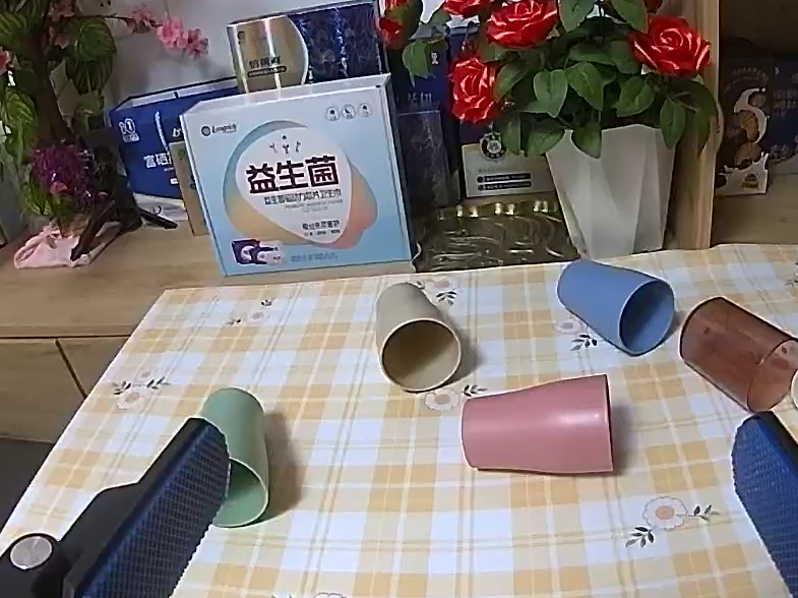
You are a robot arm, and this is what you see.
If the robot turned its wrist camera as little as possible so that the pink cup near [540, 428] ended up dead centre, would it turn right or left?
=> right
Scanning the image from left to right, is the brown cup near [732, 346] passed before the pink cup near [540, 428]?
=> no
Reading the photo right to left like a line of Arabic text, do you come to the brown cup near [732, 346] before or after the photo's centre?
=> before
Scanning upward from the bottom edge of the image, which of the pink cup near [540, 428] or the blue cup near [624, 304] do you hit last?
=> the blue cup
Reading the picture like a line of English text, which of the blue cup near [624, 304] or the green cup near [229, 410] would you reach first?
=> the green cup
